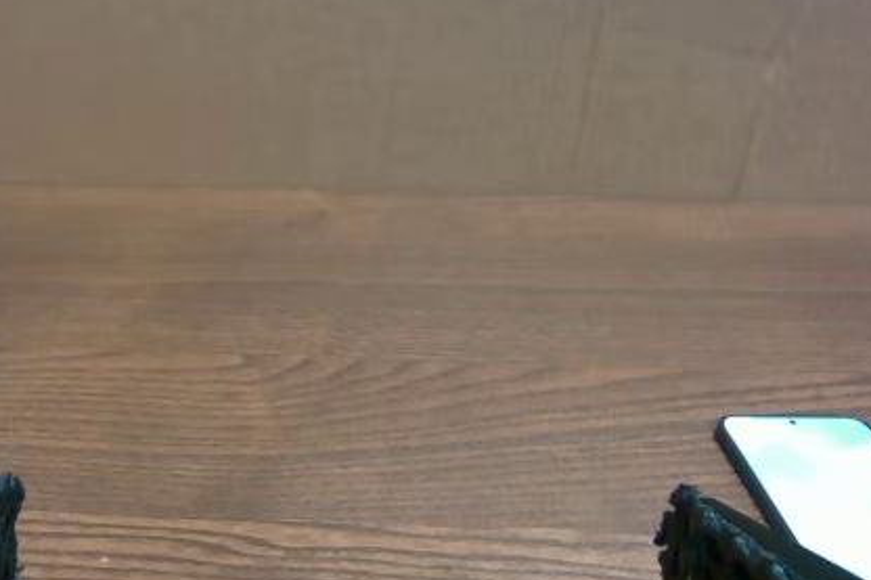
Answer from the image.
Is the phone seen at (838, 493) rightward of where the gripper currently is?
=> Yes.
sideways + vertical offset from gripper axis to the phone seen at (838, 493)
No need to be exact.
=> Right 0.22 meters, then down 0.14 meters.
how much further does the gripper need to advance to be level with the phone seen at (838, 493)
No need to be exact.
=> About 0.16 meters.
